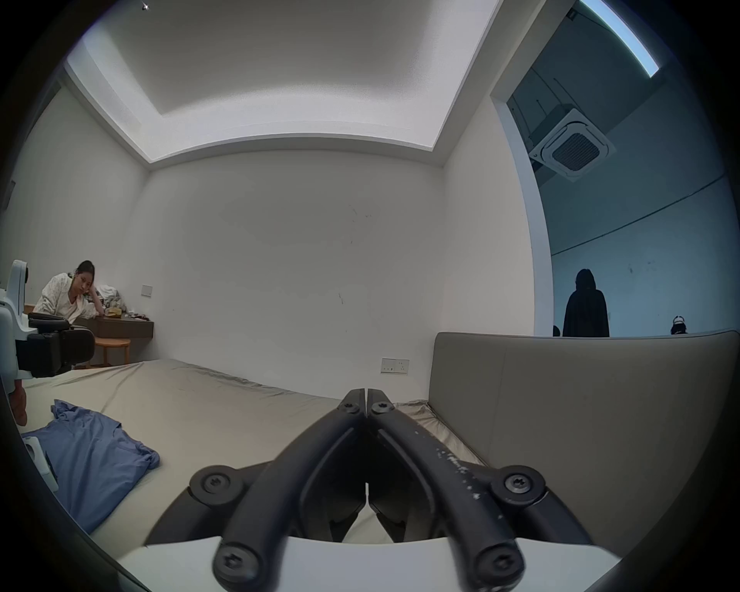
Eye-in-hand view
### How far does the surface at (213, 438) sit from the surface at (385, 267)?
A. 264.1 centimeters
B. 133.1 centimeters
B. 133.1 centimeters

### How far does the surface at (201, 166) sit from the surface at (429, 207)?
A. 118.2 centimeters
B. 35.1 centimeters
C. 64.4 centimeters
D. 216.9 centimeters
D. 216.9 centimeters

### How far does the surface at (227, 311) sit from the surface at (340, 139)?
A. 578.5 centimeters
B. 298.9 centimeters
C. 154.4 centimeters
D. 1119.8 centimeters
C. 154.4 centimeters

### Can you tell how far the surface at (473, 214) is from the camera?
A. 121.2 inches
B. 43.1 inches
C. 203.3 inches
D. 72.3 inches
B. 43.1 inches

